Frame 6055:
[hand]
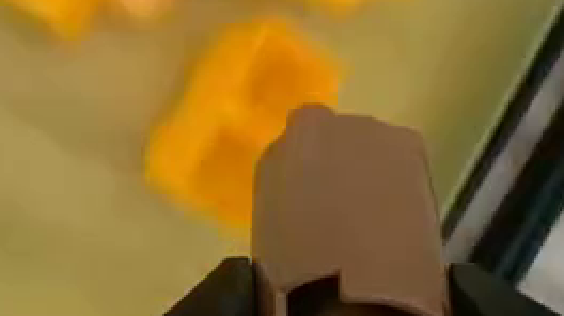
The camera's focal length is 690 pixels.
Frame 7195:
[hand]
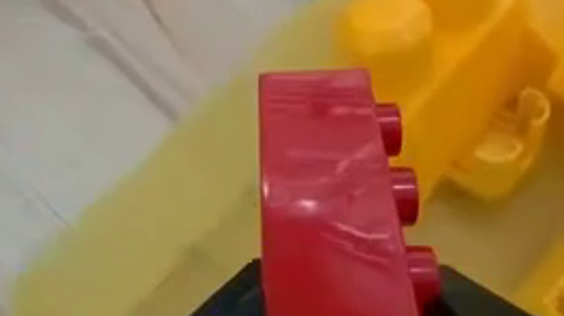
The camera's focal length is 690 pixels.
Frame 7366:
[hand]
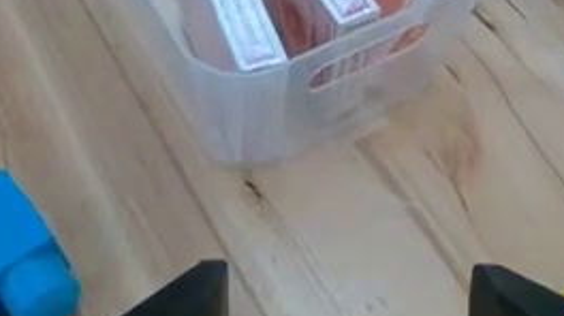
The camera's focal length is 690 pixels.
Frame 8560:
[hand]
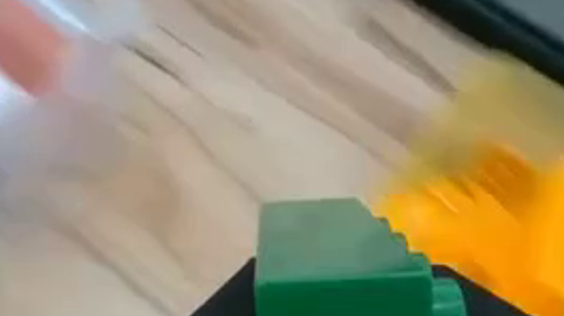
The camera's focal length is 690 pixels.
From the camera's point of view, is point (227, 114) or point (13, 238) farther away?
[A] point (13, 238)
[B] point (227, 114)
B
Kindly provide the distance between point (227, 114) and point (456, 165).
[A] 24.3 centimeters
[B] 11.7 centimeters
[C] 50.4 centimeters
B
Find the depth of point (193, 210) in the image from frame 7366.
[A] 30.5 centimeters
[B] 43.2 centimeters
A
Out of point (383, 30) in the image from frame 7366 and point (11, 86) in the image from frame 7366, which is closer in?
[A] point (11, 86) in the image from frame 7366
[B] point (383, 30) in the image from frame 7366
B
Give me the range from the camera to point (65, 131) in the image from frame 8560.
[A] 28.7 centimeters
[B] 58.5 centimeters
A
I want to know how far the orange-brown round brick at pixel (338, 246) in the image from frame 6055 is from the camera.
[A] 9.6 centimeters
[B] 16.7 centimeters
A
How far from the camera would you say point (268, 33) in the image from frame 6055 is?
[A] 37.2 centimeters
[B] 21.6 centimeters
B
